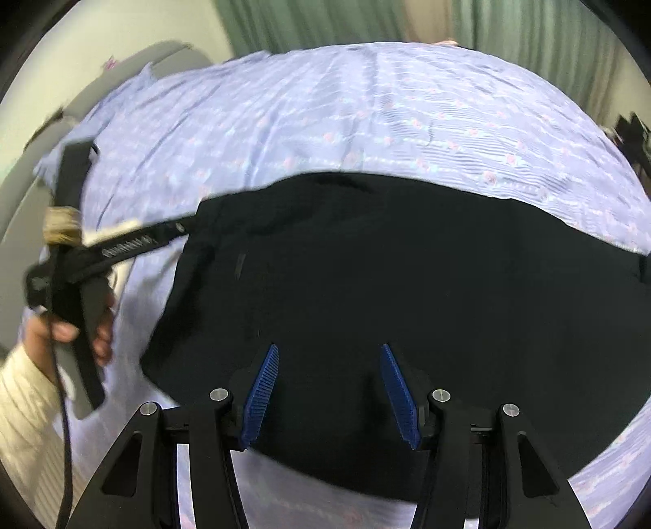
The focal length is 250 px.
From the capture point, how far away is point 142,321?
24.6cm

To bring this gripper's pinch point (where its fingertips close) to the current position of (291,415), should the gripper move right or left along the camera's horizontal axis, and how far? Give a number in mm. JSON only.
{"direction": "left", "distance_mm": 30}

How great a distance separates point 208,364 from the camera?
7.42 inches

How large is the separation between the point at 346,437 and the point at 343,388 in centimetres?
3.7

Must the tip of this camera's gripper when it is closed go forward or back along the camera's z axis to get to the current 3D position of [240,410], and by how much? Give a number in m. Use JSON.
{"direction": "back", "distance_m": 0.059}

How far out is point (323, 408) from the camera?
0.534 ft

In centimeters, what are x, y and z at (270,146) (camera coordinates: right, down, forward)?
(-8.7, -19.7, 32.7)

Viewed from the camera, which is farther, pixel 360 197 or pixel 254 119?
pixel 254 119

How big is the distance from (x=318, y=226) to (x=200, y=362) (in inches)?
6.43

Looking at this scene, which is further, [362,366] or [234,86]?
[234,86]

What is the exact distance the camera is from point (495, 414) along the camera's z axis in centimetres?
6.2

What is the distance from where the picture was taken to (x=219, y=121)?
421 mm

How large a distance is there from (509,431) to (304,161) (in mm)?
326

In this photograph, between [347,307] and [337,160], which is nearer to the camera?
[347,307]

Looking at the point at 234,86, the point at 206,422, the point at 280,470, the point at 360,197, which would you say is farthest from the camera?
the point at 234,86

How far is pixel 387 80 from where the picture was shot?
0.387m

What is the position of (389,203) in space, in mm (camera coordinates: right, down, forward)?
(55, -70, 219)

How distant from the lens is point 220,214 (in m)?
0.255

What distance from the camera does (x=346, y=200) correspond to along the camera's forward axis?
0.747 ft

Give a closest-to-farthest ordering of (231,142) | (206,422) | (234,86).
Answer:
1. (206,422)
2. (231,142)
3. (234,86)

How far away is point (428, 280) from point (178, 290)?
9.45 inches

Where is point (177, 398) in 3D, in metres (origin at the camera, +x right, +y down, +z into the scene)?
(-0.137, 0.107, 0.177)

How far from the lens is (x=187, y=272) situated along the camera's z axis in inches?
9.27

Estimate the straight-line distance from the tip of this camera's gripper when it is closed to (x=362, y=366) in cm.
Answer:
5.4

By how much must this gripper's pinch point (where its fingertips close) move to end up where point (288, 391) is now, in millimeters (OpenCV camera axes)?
(-32, 46, 42)

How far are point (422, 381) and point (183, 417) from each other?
85 mm

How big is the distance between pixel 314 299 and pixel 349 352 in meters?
0.051
